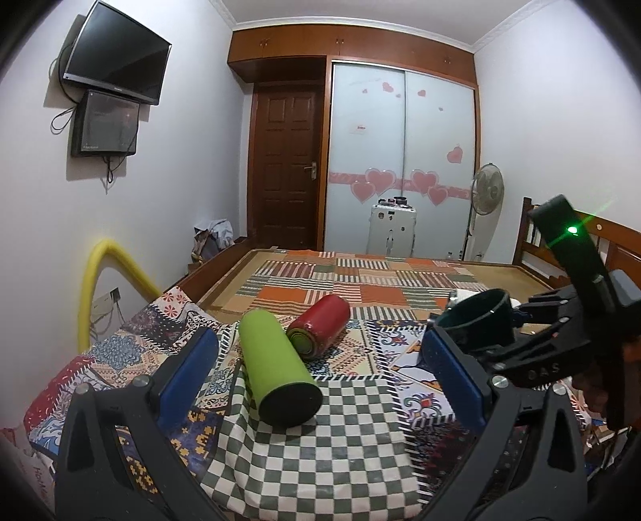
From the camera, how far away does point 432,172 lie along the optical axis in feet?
6.797

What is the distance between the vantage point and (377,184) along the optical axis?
2157mm

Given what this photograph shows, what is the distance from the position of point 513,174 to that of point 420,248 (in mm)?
1173

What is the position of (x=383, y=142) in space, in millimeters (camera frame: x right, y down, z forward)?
(577, -1058, 2034)

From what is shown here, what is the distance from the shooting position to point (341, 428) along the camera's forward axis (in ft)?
0.692

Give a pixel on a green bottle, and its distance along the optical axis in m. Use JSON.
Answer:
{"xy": [279, 369], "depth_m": 0.218}

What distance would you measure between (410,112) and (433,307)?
192.0cm

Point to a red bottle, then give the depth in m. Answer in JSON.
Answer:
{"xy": [321, 331], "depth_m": 0.315}

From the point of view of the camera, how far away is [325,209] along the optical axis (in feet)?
7.411

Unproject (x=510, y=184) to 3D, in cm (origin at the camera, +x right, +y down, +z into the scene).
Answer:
(157.3, -61.2, 152.5)

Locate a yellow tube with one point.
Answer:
[108, 248]

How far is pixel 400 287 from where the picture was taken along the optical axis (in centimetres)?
104.3

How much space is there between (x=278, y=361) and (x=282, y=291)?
74.2 cm

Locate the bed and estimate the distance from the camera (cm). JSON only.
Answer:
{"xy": [401, 277], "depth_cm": 116.0}

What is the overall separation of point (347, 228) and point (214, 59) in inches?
82.08

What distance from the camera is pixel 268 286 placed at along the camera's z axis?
1004mm

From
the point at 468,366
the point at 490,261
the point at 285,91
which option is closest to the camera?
the point at 468,366

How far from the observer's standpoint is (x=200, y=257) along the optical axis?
1.805m

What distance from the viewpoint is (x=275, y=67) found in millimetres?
1996

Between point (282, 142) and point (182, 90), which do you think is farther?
point (282, 142)

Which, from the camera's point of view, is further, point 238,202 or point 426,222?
point 238,202
